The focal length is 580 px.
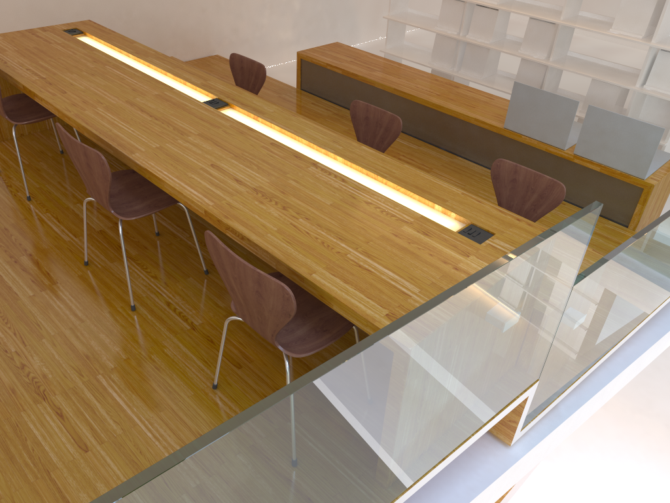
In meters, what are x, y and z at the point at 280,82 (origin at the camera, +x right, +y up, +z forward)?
(-0.52, 1.61, 5.52)

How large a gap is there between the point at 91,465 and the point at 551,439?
1877 mm

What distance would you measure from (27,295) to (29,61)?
131cm

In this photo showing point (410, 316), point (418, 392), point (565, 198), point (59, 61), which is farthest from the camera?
point (565, 198)

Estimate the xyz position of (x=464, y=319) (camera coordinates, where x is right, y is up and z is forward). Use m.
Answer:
(0.32, -0.17, 1.46)

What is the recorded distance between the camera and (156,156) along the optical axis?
2.20 m

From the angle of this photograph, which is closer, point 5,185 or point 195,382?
point 195,382

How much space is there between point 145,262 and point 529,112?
8.72ft

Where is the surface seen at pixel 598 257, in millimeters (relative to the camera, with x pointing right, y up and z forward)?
(1064, -25, 2344)

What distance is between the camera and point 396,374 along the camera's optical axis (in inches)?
53.1

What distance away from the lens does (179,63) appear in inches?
120

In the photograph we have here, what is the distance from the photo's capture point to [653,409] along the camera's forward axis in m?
5.49

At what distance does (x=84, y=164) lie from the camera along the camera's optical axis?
6.97ft

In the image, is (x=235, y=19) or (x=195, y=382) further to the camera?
(x=235, y=19)

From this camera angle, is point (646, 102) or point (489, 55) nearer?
point (646, 102)

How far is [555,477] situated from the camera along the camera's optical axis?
16.2 ft

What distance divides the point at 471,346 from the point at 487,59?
171 inches

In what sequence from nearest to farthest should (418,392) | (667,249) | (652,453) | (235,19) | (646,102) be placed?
(418,392)
(667,249)
(646,102)
(652,453)
(235,19)

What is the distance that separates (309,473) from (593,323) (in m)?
1.52

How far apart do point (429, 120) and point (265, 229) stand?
2.97 m

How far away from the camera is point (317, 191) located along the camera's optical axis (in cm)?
204

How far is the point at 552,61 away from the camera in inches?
190

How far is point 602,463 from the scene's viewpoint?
4.98m
